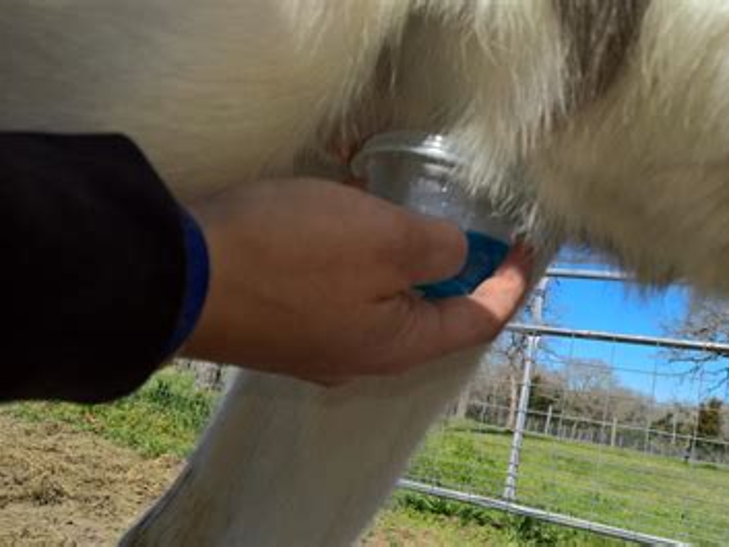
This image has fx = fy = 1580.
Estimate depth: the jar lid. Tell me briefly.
Looks like 0.951 meters.

